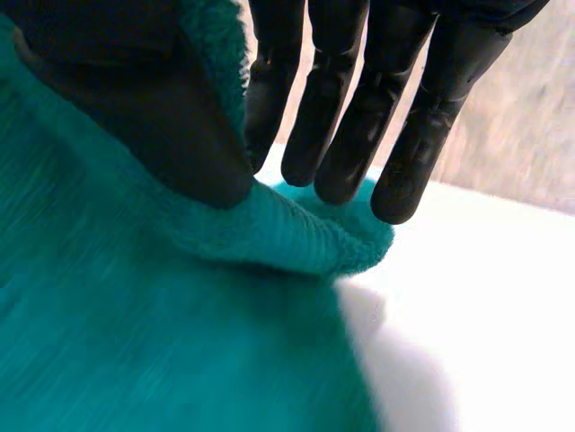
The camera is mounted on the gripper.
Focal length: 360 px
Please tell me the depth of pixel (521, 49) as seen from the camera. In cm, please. 45.6 cm.
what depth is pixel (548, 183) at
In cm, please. 47.1 cm.
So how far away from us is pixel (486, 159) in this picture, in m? 0.511 m.
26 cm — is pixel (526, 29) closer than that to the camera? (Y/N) N.
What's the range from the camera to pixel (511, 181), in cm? 49.7 cm.
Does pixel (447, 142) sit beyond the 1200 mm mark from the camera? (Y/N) N.
